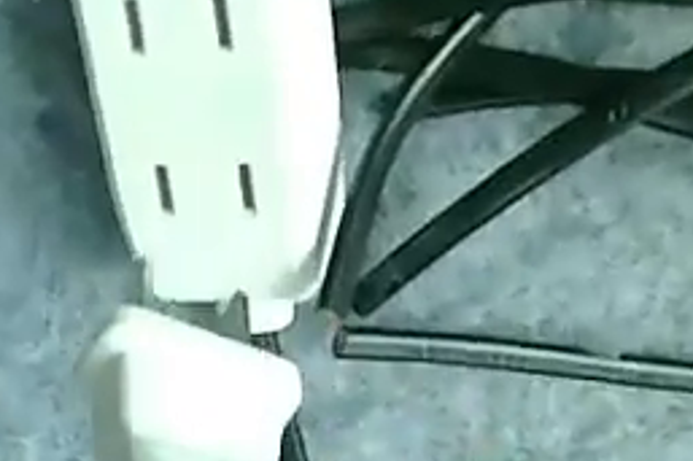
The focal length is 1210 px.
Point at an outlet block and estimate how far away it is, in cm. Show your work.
Pixel: (211, 98)
Edges: (101, 138), (340, 116)
Span in pixels = √((340 − 101)² + (138 − 116)²) = 240 px
Actual span ≈ 3.2 cm
Distance from the camera = focal length × actual span ÷ span in pixels = 1210 × 3.2 ÷ 240 = 16.1 cm
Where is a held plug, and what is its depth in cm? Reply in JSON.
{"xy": [187, 416], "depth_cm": 13.7}
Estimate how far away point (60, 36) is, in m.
0.17
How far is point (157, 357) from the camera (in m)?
0.14
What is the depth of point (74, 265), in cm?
18.7
